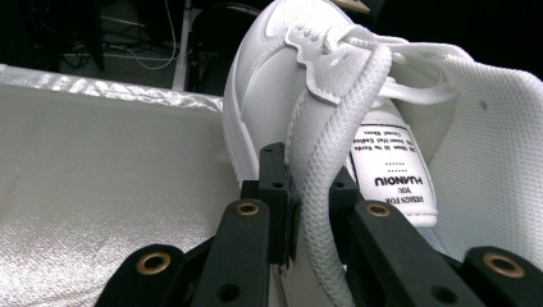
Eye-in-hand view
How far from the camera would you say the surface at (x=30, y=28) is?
118.9 cm.

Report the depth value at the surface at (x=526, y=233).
8.6 cm.

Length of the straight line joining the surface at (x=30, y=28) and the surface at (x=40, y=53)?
13.6 cm.

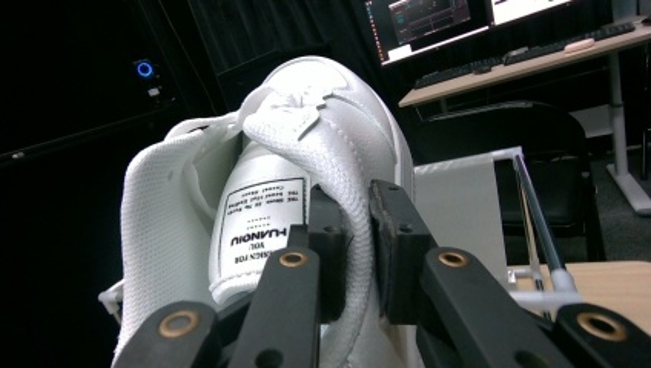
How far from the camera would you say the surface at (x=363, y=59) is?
218.1 cm.

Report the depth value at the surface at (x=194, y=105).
161.0 cm.

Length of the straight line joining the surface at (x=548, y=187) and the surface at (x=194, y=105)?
150.5 cm.

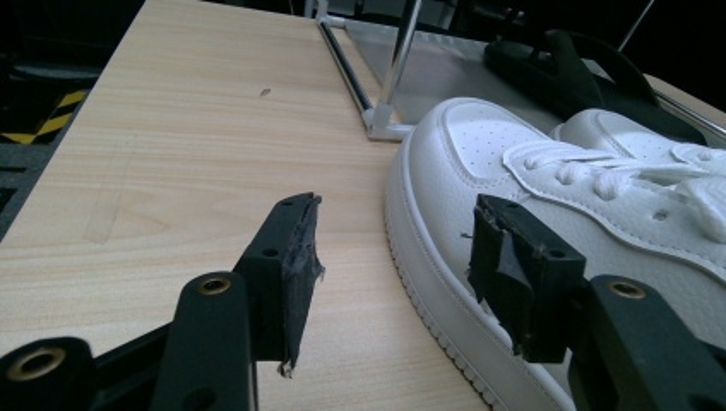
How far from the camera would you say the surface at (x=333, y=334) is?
15.0 cm.

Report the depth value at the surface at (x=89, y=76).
130.1 cm.

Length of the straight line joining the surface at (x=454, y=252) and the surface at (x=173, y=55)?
28.9 cm.

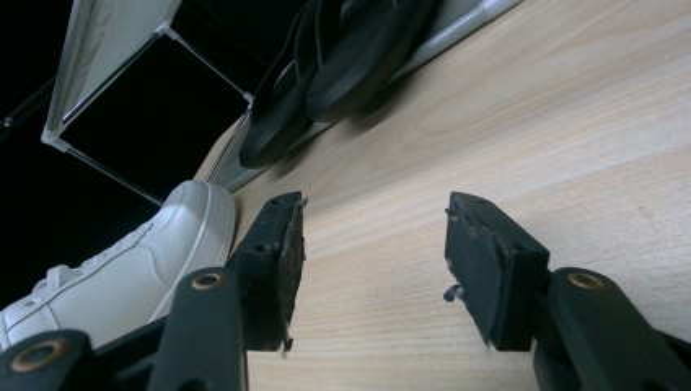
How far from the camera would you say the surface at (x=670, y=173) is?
9.2 cm.

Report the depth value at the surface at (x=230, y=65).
167.6 cm.

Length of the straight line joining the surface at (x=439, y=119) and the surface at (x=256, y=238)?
13.4 cm.

